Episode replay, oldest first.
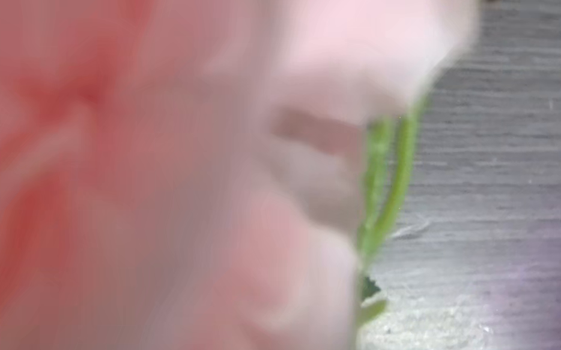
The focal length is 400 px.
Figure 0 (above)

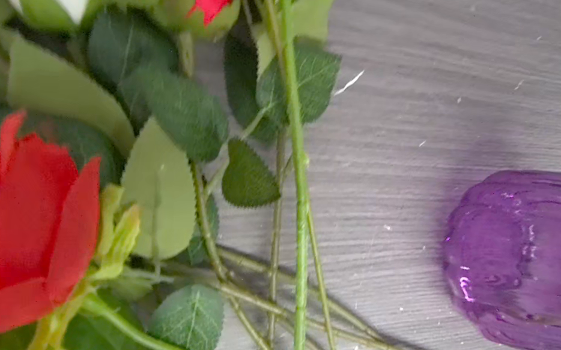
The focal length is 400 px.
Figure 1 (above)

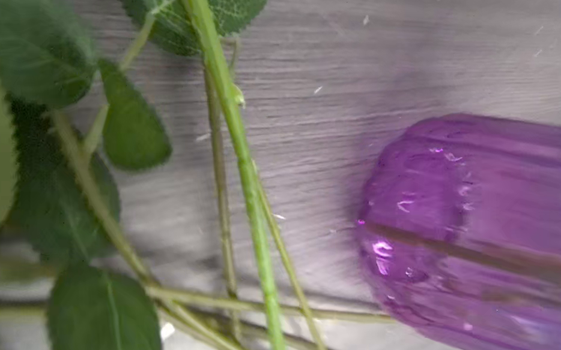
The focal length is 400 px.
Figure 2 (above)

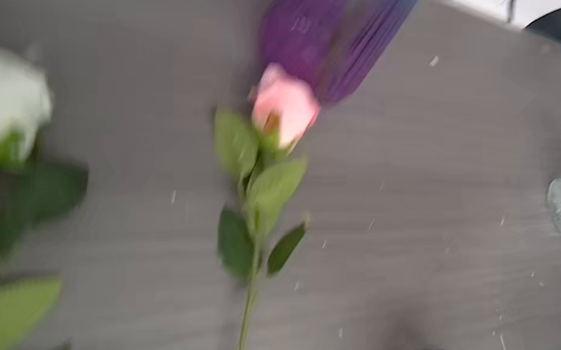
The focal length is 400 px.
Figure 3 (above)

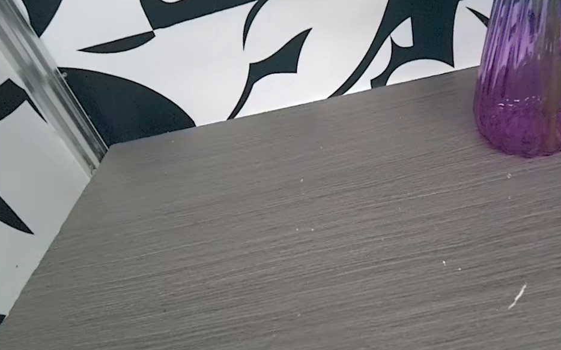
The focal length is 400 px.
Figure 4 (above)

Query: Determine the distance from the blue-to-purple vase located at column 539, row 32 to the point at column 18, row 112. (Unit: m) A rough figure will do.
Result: approx. 0.59m
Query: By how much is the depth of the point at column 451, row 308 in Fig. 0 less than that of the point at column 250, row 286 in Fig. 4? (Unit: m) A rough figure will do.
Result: 0.21m
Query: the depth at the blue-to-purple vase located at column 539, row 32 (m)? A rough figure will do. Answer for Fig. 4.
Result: approx. 0.30m
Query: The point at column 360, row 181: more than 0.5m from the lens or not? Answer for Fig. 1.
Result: no
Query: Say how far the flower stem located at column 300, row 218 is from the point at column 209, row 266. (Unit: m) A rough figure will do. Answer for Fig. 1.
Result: approx. 0.05m
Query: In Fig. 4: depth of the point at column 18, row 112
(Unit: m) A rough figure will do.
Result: approx. 0.56m
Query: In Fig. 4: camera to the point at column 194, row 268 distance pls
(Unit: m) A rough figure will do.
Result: approx. 0.38m
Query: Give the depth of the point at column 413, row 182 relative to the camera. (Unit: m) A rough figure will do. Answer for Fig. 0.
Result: approx. 0.12m
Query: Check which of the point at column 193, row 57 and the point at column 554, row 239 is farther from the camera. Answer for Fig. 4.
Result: the point at column 193, row 57
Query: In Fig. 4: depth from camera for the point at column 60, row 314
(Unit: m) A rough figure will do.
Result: approx. 0.38m
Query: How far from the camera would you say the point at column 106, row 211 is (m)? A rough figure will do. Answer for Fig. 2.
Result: approx. 0.14m
